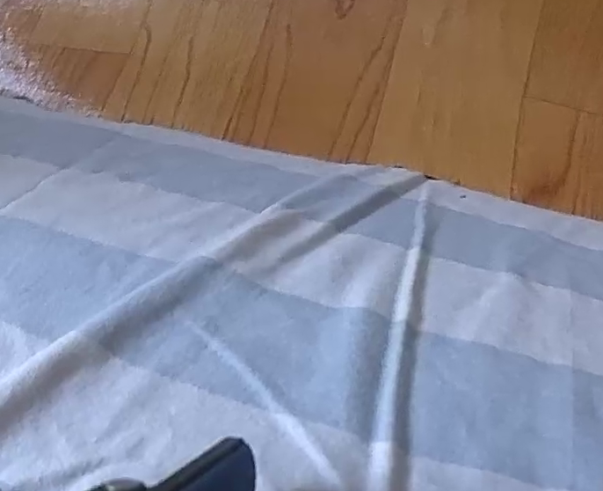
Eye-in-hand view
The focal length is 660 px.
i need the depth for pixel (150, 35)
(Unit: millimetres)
around 422 millimetres

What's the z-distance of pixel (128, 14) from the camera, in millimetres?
around 424 millimetres

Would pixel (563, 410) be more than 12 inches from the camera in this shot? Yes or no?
no

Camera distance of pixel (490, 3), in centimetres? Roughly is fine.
around 38 centimetres

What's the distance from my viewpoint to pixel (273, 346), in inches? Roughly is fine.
around 8 inches

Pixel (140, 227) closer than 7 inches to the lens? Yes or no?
no

